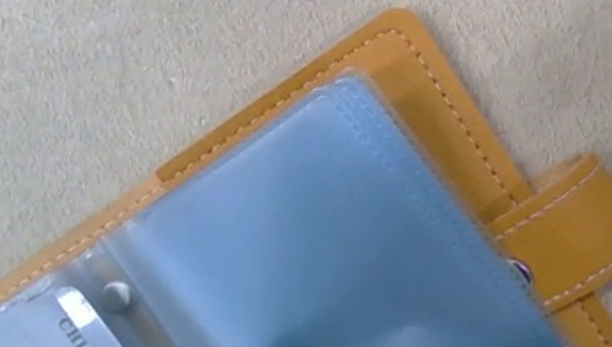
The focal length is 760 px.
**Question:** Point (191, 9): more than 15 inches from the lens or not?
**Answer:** No

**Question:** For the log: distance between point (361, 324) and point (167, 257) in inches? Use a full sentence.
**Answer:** The straight-line distance between point (361, 324) and point (167, 257) is 1.5 inches.

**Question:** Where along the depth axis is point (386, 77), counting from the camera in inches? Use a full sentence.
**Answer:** Looking through the camera, point (386, 77) is about 5.9 inches away.

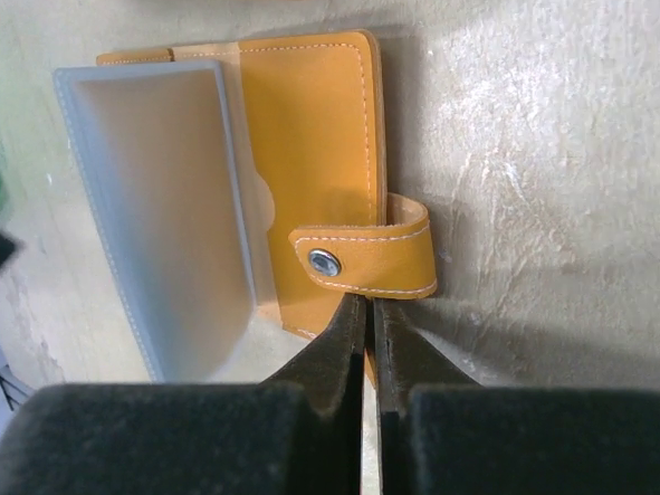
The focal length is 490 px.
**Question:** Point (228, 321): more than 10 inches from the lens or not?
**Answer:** No

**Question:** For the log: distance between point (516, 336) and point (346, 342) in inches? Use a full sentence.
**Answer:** The straight-line distance between point (516, 336) and point (346, 342) is 2.0 inches.

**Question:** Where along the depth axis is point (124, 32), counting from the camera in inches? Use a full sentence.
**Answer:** Looking through the camera, point (124, 32) is about 8.2 inches away.

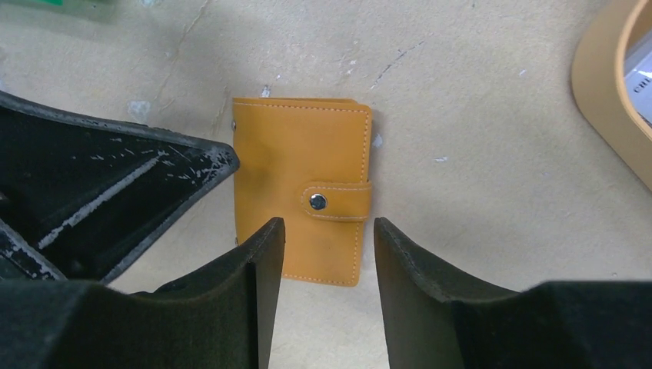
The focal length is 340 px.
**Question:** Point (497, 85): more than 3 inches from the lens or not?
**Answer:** Yes

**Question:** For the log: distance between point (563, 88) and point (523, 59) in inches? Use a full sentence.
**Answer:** The straight-line distance between point (563, 88) and point (523, 59) is 1.0 inches.

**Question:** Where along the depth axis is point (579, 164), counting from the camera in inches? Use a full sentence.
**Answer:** Looking through the camera, point (579, 164) is about 6.9 inches away.

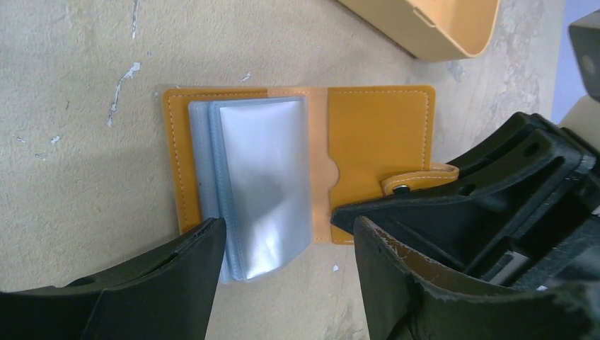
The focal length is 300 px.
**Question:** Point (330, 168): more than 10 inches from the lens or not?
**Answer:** No

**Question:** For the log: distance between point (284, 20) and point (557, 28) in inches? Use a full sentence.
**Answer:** The straight-line distance between point (284, 20) and point (557, 28) is 20.9 inches.

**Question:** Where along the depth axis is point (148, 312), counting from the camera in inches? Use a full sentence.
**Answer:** Looking through the camera, point (148, 312) is about 2.9 inches away.

